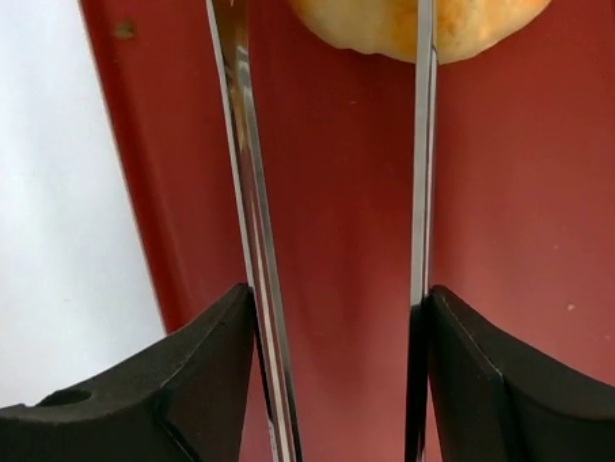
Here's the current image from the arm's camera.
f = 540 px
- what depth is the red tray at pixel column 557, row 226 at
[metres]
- About 0.215 m.
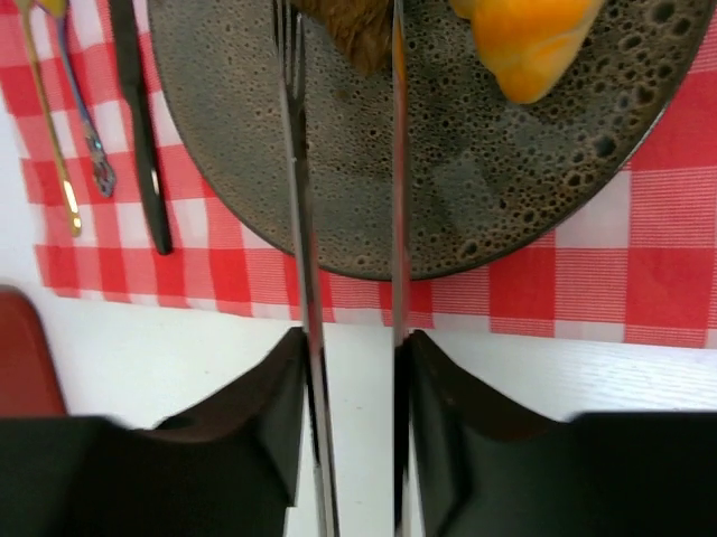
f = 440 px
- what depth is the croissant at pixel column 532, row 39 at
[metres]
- About 0.141 m.
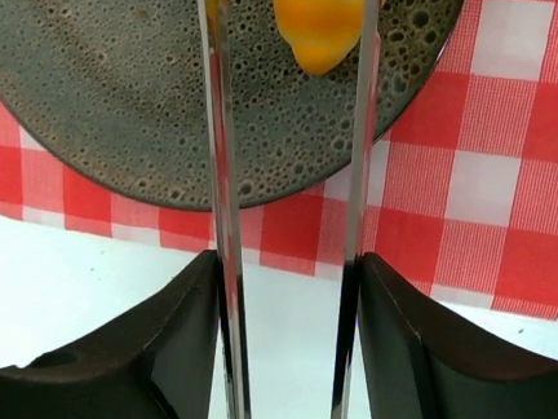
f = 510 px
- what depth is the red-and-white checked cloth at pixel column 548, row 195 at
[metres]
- About 0.215 m.
